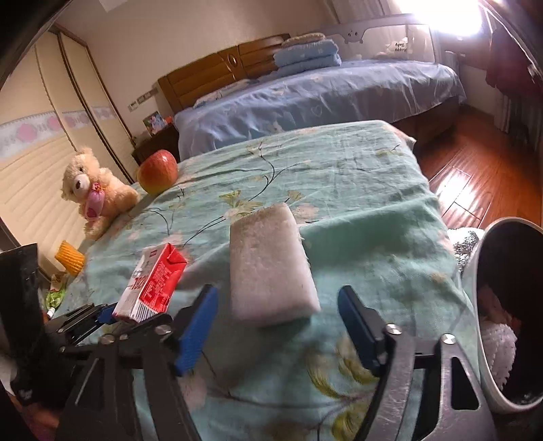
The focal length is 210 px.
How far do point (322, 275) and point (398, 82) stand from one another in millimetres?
906

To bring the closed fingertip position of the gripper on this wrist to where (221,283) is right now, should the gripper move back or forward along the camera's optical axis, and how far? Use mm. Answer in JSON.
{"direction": "forward", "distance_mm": 40}

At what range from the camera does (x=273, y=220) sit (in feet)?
0.472

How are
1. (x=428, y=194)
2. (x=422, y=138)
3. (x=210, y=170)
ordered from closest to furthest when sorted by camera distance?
(x=428, y=194)
(x=210, y=170)
(x=422, y=138)

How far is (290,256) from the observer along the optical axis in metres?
0.124

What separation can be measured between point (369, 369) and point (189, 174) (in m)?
0.416

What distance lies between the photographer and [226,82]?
75.61 inches

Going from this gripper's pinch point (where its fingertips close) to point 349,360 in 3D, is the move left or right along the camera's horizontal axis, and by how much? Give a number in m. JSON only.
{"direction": "right", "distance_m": 0.041}

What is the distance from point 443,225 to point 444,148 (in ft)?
4.233

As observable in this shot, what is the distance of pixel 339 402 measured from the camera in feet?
0.270

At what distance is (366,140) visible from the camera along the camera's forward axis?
0.255 metres

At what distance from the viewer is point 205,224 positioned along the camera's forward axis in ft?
0.788

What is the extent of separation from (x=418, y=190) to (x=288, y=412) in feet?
0.680

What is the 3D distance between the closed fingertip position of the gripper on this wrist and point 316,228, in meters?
0.062

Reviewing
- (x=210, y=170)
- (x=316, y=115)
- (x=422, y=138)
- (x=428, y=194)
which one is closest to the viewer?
(x=428, y=194)

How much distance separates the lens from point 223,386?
10.8cm

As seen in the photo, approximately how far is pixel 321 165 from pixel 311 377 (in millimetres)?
226

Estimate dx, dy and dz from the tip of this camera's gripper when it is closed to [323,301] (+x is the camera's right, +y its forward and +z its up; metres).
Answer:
(0.031, 0.003, -0.009)

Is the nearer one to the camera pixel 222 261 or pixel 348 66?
pixel 222 261

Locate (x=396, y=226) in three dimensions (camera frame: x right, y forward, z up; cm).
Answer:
(9.3, 14.3, 0.5)

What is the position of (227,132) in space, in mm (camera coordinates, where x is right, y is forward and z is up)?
(-122, 478, 253)

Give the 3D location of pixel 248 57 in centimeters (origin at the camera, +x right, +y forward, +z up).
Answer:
(-33.4, 184.4, 211.8)

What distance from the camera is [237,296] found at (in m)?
0.120

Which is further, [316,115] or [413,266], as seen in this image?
[316,115]

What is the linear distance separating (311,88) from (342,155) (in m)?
0.438

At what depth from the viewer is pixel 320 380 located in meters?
0.096

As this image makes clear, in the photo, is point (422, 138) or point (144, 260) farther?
point (422, 138)
